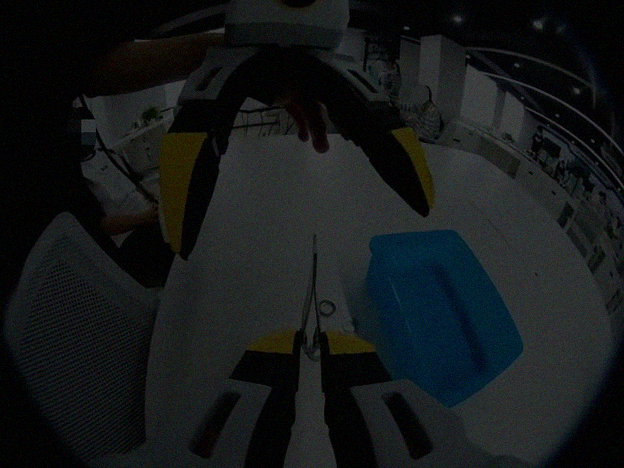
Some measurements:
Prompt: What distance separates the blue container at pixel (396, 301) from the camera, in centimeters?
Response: 14.8 cm

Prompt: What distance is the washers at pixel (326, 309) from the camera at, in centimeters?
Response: 19.4 cm

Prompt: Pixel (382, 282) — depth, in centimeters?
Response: 17.6 cm

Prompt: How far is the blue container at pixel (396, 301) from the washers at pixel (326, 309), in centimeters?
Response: 7.2 cm

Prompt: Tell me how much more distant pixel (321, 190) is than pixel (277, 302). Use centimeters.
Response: 16.9 cm

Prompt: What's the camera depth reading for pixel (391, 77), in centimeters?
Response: 138.9 cm

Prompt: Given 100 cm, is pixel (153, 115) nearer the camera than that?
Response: nope

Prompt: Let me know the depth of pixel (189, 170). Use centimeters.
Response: 6.6 cm

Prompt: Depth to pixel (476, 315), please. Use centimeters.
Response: 15.8 cm

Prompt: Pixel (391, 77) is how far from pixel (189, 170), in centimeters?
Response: 208.7 cm

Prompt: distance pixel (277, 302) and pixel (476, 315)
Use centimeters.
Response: 21.7 cm

